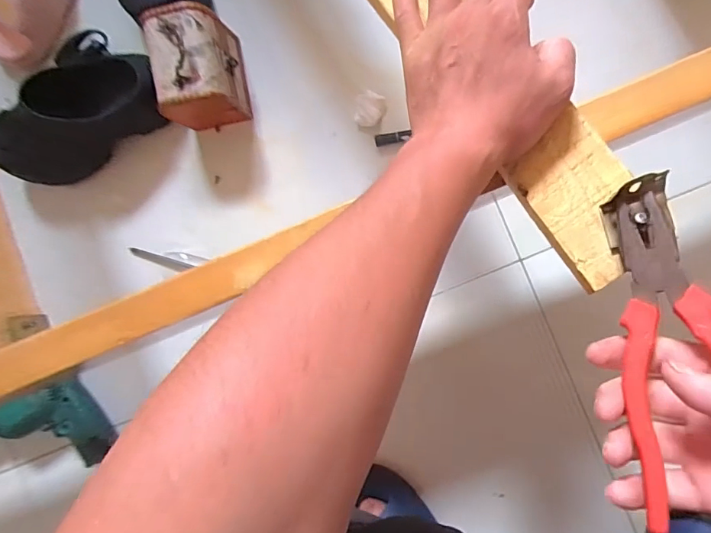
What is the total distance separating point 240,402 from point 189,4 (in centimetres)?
56.9

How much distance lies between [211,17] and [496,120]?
47.2 cm

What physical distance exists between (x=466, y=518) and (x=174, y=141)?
65.5 centimetres

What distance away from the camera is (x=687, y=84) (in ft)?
1.02

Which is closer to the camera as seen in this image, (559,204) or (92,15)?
(559,204)

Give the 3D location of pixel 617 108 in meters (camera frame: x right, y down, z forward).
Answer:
(0.210, -0.127, 0.334)

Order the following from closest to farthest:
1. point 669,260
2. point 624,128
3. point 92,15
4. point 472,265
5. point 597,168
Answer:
1. point 669,260
2. point 597,168
3. point 624,128
4. point 472,265
5. point 92,15

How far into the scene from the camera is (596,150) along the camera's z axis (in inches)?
11.41

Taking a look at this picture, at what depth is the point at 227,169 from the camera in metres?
0.67

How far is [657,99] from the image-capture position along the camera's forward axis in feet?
1.05

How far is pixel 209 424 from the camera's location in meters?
0.15

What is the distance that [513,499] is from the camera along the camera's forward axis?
0.60 m

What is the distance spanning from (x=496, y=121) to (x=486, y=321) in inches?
15.32

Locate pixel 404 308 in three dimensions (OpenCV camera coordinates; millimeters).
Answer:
(23, 19, 205)

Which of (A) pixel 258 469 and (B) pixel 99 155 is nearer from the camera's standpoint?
(A) pixel 258 469

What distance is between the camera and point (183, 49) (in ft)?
1.84

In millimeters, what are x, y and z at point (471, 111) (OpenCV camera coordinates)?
(73, -97, 272)

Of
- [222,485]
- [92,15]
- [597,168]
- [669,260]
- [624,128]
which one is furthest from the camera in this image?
[92,15]

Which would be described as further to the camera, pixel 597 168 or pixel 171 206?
pixel 171 206

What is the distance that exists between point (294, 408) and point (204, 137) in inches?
23.31

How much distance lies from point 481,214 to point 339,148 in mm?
217

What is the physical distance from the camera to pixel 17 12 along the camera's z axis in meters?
0.65

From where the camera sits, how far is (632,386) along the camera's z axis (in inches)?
9.87
